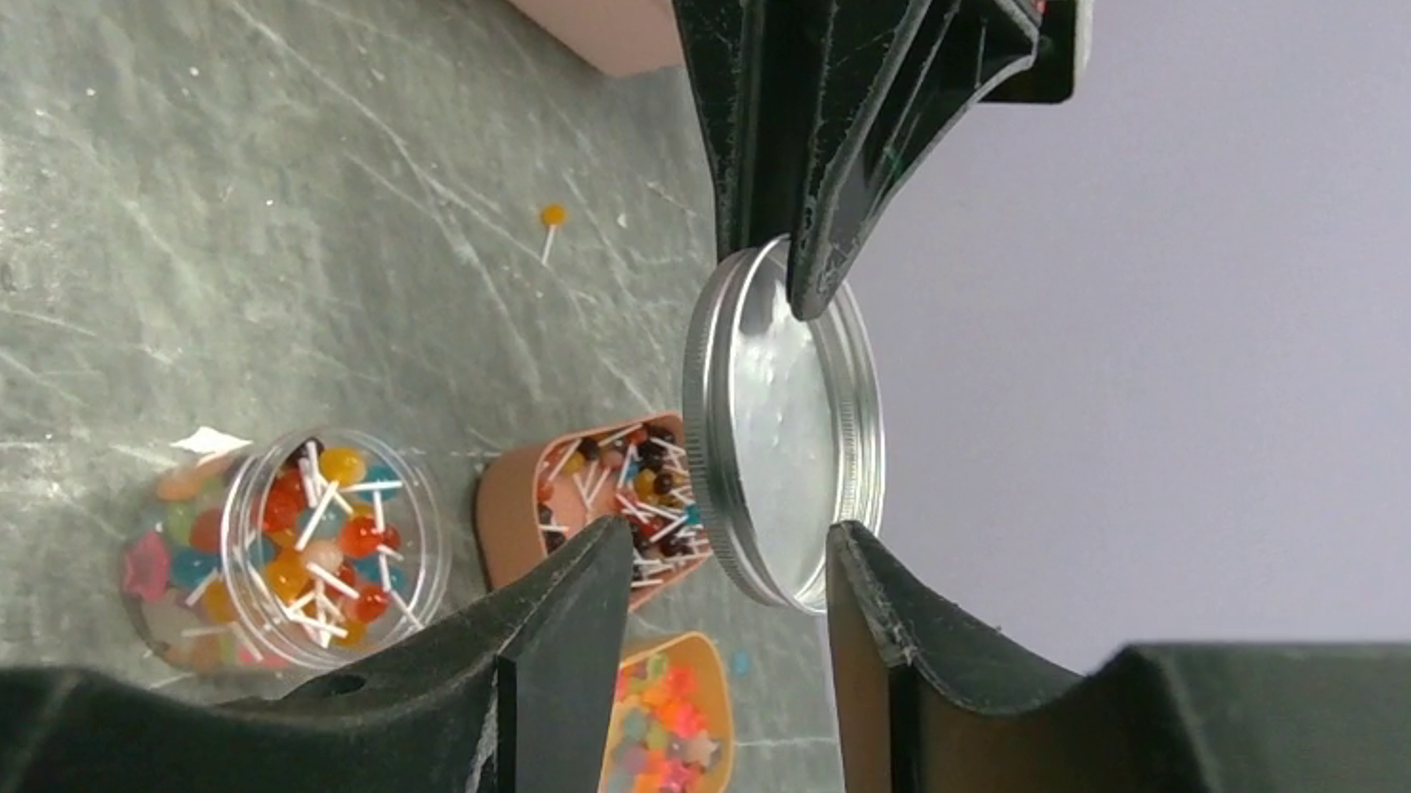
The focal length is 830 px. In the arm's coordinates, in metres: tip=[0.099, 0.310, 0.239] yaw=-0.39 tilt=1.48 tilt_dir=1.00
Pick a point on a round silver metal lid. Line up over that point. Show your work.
Round silver metal lid: at (782, 393)
Spot straight below the gripper: (37, 663)
Error right in the image: about 0.027 m
Error up in the image: about 0.045 m
Image right, in the arm's axes = (cos(yaw), sin(yaw)) = (cos(-0.39), sin(-0.39)) = (0.925, -0.380)
Image up, in the arm's axes = (-sin(yaw), cos(yaw)) = (0.380, 0.925)
Move = error right * image right + error up * image up = 0.027 * (0.925, -0.380) + 0.045 * (0.380, 0.925) = (0.042, 0.031) m
Goal = tip + move = (0.099, 0.310) + (0.042, 0.031) = (0.141, 0.341) m
Distance to move = sqrt(0.042^2 + 0.031^2) = 0.052 m
Lined up before moving (within 0.02 m)? 0.052 >= 0.02, so no
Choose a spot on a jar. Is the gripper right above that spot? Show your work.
Jar: at (288, 557)
Spot straight below the gripper: (37, 663)
Error right in the image: about 0.035 m
Error up in the image: about 0.037 m
Image right, in the arm's axes = (cos(yaw), sin(yaw)) = (cos(-0.39), sin(-0.39)) = (0.925, -0.380)
Image up, in the arm's axes = (-sin(yaw), cos(yaw)) = (0.380, 0.925)
Move = error right * image right + error up * image up = 0.035 * (0.925, -0.380) + 0.037 * (0.380, 0.925) = (0.046, 0.021) m
Goal = tip + move = (0.099, 0.310) + (0.046, 0.021) = (0.145, 0.331) m
Distance to move = sqrt(0.046^2 + 0.021^2) = 0.051 m
Lined up (within 0.02 m)? 0.051 >= 0.02, so no
